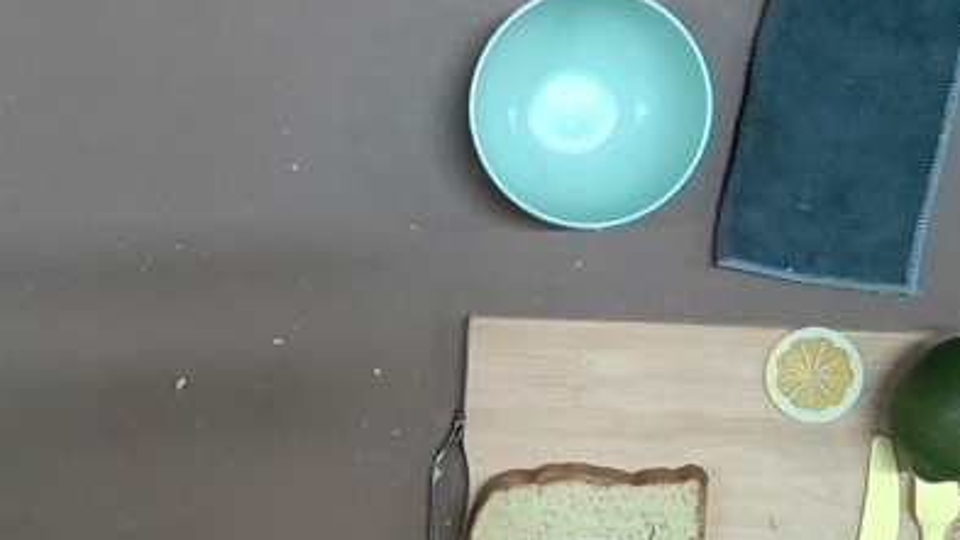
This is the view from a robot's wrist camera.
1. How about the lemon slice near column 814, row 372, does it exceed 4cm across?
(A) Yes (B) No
A
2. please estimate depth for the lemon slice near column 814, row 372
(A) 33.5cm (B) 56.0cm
B
